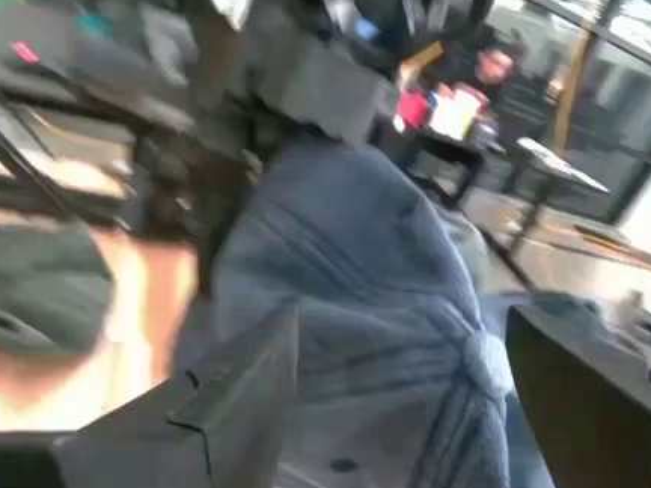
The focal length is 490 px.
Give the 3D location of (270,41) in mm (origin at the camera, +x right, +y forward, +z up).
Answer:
(-26, 236, 97)

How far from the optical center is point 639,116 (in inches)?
167.91

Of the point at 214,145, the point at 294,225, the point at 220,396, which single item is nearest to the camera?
the point at 220,396

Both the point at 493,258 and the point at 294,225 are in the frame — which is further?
the point at 493,258

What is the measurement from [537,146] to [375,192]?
3.122 metres

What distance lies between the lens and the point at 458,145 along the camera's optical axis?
246.0cm

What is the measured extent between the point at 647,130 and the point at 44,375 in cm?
523.4

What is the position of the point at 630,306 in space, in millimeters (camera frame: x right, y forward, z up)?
(2194, 3334, -450)

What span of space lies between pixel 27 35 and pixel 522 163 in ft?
7.519

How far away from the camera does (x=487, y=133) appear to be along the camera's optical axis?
2.495m

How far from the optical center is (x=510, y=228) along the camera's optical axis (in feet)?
12.506

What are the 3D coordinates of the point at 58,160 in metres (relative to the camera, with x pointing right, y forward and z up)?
(-0.440, 0.837, 0.138)

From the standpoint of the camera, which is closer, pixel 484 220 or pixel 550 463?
pixel 550 463

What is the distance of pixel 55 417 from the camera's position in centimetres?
46.5

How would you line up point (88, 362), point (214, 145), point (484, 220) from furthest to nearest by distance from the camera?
1. point (484, 220)
2. point (88, 362)
3. point (214, 145)

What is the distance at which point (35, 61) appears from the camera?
0.928m

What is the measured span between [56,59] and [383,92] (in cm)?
96.4

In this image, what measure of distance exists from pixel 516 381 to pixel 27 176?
72.1 cm

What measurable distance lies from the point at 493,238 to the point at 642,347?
3.898ft

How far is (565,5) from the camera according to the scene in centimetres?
359.3

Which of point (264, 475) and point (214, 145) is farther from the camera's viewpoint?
point (214, 145)

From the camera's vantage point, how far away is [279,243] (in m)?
0.203

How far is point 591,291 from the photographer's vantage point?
10.841 ft
